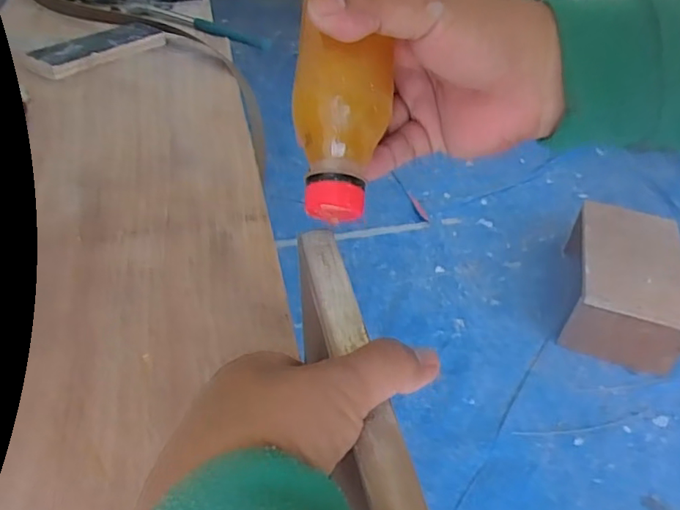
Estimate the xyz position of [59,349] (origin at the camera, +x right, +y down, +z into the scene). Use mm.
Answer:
(-188, 63, 375)

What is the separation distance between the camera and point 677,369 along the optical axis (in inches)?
47.78

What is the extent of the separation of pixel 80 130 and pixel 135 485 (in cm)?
41.1

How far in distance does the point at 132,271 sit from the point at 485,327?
103.5 centimetres

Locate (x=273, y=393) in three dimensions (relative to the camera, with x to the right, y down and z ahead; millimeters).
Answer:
(-23, 49, 196)

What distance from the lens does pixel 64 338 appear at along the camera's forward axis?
381 millimetres

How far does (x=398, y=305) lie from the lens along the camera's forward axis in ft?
4.377

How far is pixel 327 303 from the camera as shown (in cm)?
27.3

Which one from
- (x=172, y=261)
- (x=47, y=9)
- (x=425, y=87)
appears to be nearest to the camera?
(x=425, y=87)

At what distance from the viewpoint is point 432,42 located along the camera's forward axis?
0.881 feet

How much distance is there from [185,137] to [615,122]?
43.5 centimetres

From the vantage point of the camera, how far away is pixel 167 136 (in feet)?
1.934

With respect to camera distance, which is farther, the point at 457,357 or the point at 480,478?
the point at 457,357

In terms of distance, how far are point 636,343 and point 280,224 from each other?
91.0 centimetres

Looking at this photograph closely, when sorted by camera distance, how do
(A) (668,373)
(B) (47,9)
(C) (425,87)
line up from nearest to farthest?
1. (C) (425,87)
2. (B) (47,9)
3. (A) (668,373)

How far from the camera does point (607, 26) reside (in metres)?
0.266

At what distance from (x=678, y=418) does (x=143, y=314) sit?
1150 millimetres

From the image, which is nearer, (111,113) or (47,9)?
(111,113)

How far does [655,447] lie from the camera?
1.090m

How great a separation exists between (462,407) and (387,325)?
0.798ft

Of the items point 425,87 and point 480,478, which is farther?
point 480,478

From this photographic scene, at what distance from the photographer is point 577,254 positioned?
149.0 centimetres

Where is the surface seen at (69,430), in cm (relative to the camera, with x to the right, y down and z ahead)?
(-16.1, 10.5, 33.4)
